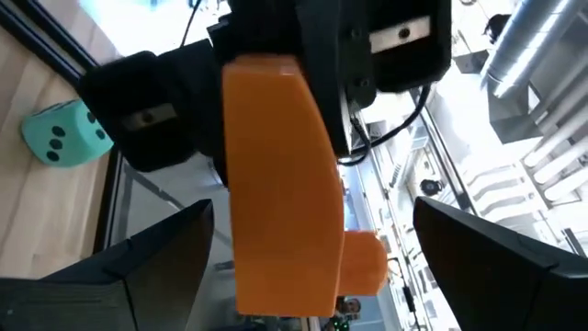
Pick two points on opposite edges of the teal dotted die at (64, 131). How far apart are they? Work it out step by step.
Real span: about 8.5 cm
Opposite edges: (53, 106), (79, 164)
Span in pixels = sqrt((79 - 53)^2 + (164 - 106)^2) = 64 px
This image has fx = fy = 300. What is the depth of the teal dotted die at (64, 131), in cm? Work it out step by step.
Depth = focal length * real span / span in pixels = 300 * 8.5 / 64 = 39.8 cm
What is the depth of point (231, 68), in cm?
7.7
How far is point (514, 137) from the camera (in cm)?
313.4
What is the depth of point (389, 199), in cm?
530.1
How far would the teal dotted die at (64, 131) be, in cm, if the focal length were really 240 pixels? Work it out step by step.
Depth = focal length * real span / span in pixels = 240 * 8.5 / 64 = 31.9 cm
